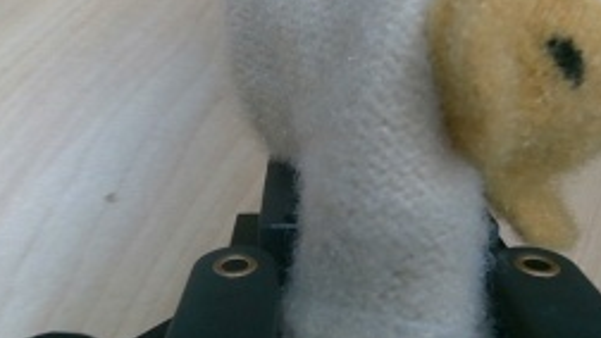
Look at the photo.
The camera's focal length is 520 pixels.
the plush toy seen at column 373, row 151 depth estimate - 7 centimetres
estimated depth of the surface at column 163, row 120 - 20 centimetres
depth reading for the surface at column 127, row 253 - 18 centimetres
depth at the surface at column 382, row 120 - 7 centimetres
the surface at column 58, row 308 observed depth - 17 centimetres
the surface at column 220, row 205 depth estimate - 19 centimetres
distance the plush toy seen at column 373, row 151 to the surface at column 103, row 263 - 13 centimetres
